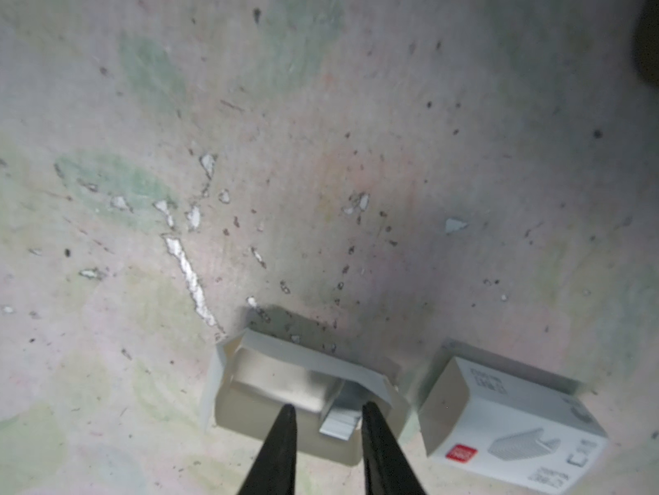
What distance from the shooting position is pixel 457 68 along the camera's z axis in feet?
0.251

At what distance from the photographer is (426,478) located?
0.122m

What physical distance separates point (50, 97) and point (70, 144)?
11 mm

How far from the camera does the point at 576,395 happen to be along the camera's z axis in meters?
0.108

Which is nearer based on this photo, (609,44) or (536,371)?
(609,44)

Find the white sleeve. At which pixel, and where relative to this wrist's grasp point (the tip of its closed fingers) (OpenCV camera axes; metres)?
[514, 432], offset (0.064, 0.003, -0.001)

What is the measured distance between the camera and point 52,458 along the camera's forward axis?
115 millimetres

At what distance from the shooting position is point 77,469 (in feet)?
0.384

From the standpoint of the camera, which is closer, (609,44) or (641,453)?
(609,44)

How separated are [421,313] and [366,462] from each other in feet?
0.153

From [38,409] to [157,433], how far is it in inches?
1.86

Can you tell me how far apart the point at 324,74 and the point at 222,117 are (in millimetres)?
30

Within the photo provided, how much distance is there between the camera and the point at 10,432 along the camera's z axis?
0.111m

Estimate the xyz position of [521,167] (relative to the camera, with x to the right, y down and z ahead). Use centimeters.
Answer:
(5.7, -2.2, 8.4)

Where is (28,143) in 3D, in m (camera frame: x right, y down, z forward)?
(-0.087, -0.028, 0.080)

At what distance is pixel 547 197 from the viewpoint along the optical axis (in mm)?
86

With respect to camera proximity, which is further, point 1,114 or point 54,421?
point 54,421

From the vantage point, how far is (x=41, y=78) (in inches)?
2.99

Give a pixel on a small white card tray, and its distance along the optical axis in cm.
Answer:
[300,352], 9.7 cm
